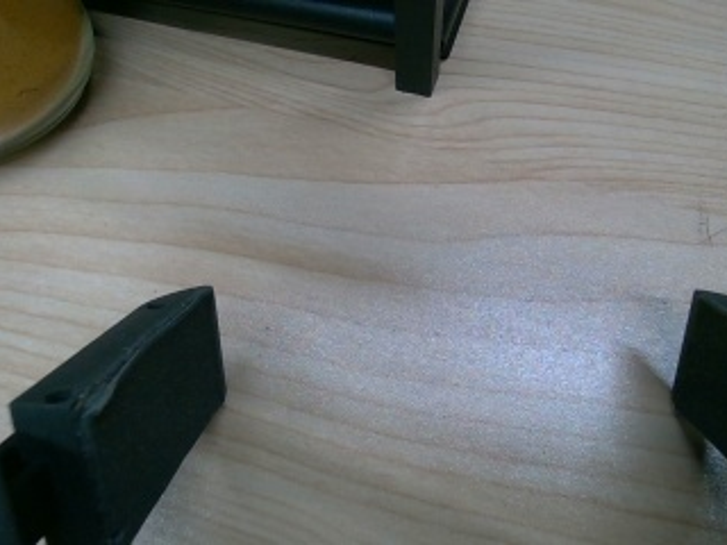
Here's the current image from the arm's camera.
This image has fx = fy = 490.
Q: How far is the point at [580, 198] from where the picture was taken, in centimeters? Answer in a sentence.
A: The point at [580, 198] lies at roughly 10.9 cm from the camera.
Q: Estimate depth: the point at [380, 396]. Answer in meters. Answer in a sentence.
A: From the viewpoint of this photo, the point at [380, 396] is 0.093 m away.
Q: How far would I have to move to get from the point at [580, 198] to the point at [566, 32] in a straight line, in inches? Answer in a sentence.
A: The point at [566, 32] lies at a distance from the point at [580, 198] of about 2.2 in.
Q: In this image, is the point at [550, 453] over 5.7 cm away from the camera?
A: yes
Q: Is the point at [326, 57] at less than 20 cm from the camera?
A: yes
